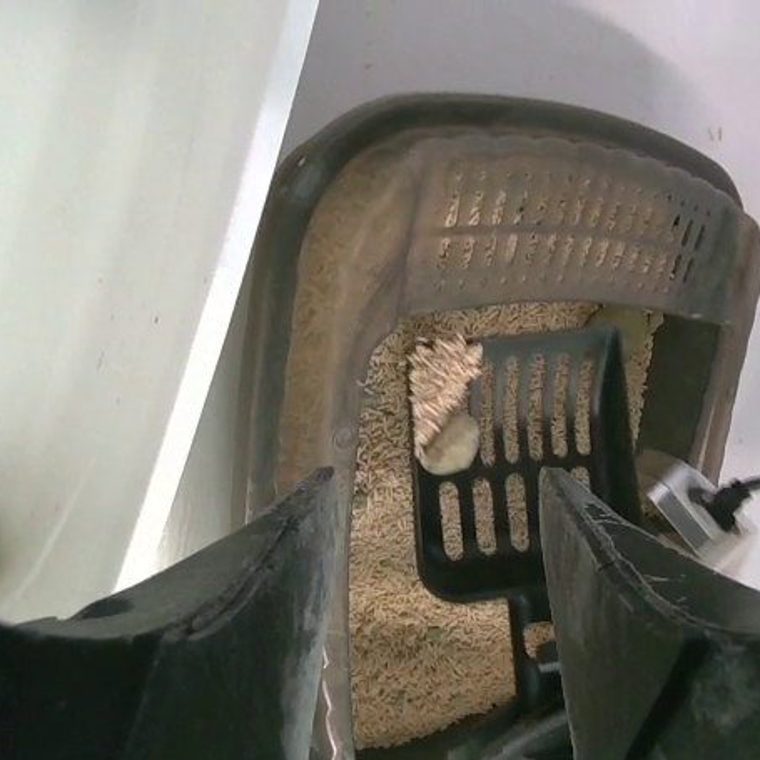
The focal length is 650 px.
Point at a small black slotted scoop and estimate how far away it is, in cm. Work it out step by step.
Pixel: (496, 563)
Edges: (506, 336), (534, 588)
Span in the image = sqrt((534 - 506)**2 + (588 - 336)**2) = 254 px
Actual span ~ 11.2 cm
Depth = focal length * actual span / span in the image = 650 * 11.2 / 254 = 28.7 cm
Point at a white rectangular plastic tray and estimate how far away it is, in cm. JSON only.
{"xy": [96, 141], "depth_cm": 21.5}
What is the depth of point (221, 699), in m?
0.069
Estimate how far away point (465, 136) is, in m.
0.217
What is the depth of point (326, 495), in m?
0.127
